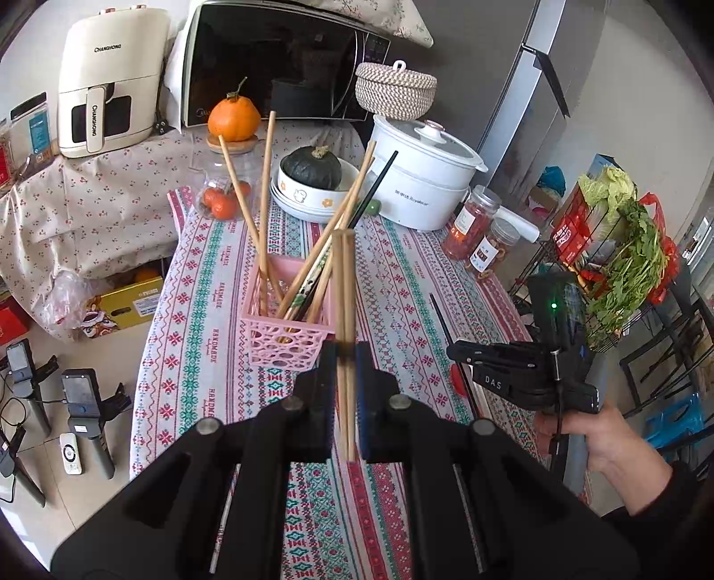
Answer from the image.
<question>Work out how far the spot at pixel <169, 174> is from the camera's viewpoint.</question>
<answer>approximately 44.9 cm</answer>
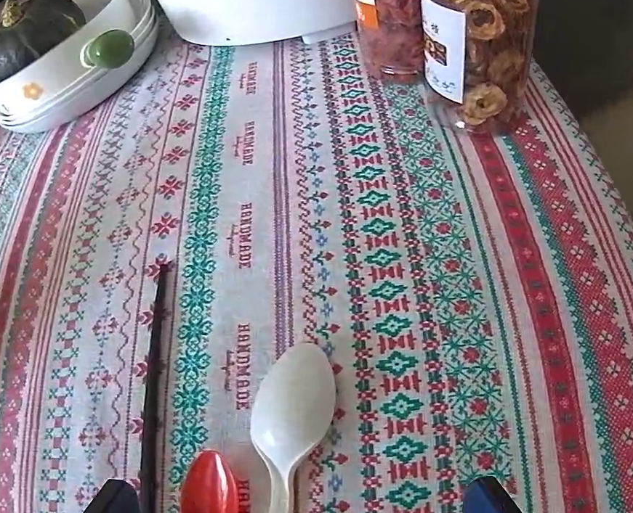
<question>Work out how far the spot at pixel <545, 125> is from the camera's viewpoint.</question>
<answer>approximately 23.7 cm</answer>
